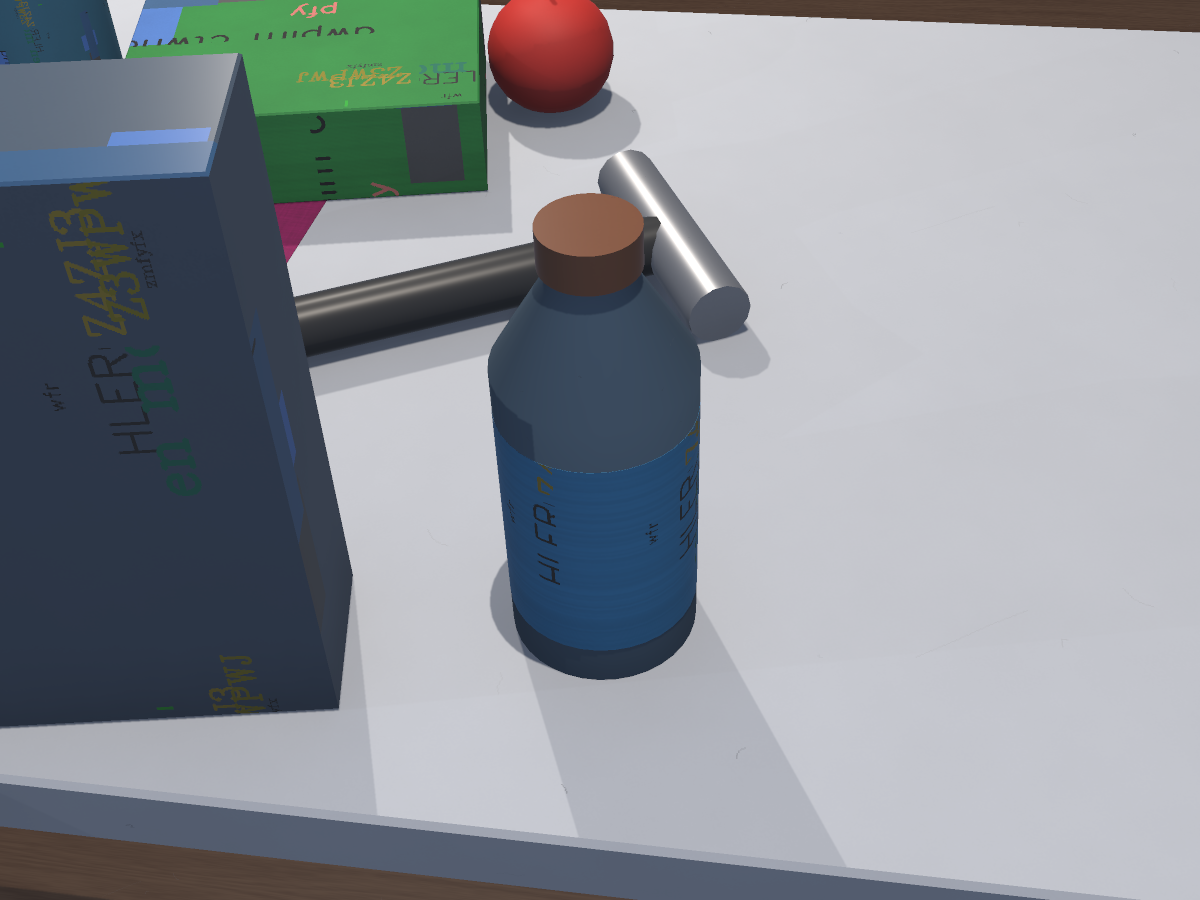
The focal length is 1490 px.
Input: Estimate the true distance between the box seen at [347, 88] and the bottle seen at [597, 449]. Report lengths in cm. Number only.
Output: 32.9
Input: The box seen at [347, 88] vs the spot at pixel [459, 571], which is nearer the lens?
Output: spot at pixel [459, 571]
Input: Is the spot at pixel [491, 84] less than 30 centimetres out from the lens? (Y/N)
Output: N
